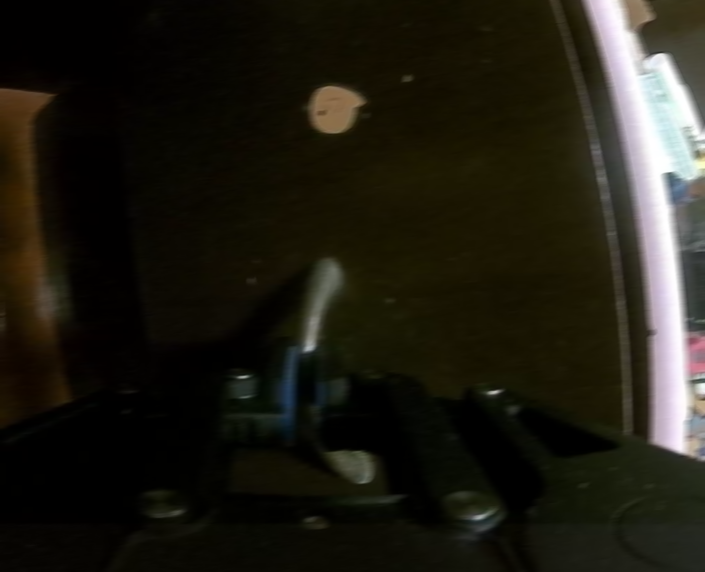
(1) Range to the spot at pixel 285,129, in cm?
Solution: 16.7 cm
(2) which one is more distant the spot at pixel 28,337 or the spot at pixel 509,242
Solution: the spot at pixel 28,337
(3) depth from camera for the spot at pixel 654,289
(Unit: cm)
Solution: 18.1 cm
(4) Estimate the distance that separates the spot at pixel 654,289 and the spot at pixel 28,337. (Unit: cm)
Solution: 47.5 cm
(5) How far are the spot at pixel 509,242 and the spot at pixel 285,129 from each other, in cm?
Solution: 8.4 cm
